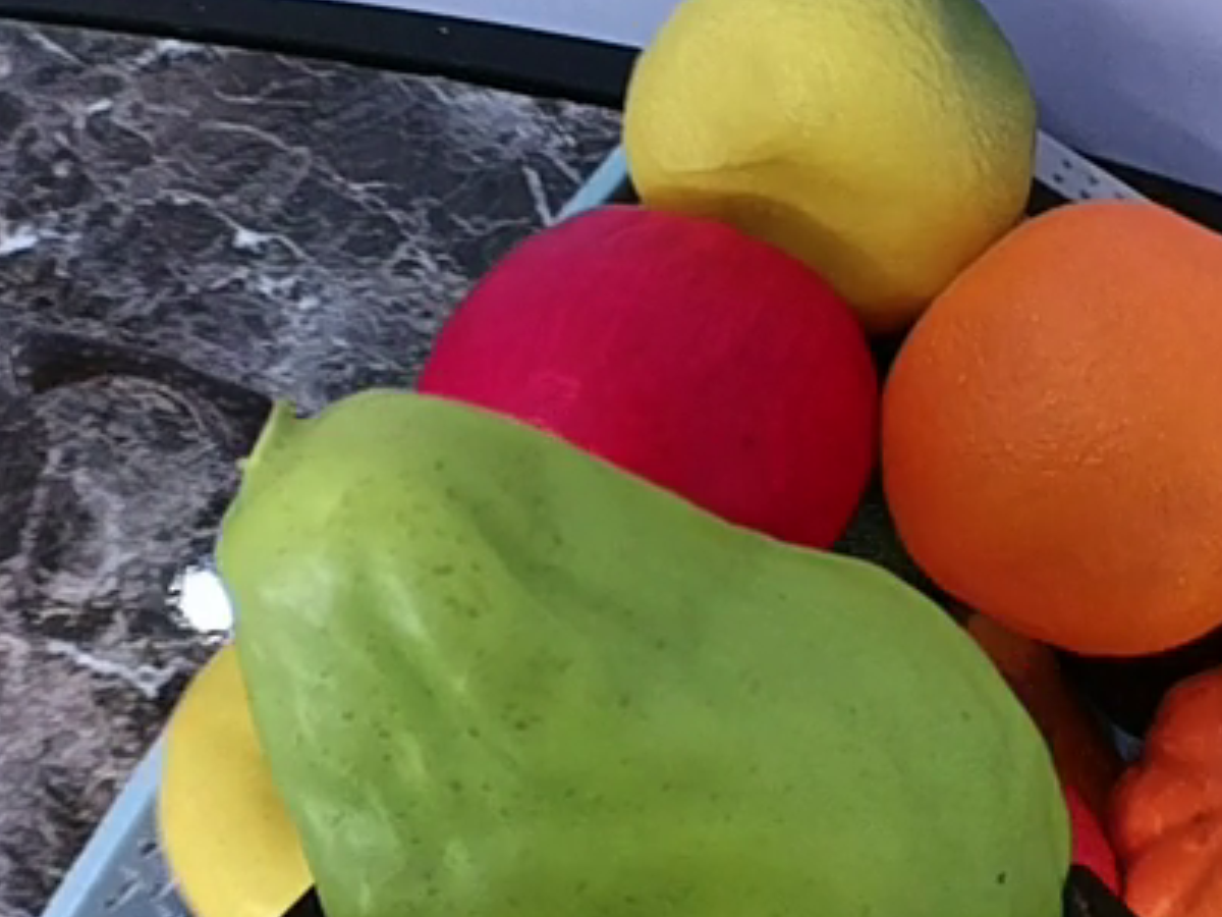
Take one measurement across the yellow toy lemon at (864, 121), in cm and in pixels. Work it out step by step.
Actual span ≈ 6.7 cm
Edges: (669, 15), (1020, 207)
Apparent span = √((1020 - 669)² + (207 - 15)²) = 400 px
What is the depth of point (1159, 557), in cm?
13.4
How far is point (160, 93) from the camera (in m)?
0.317
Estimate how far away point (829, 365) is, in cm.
15.9
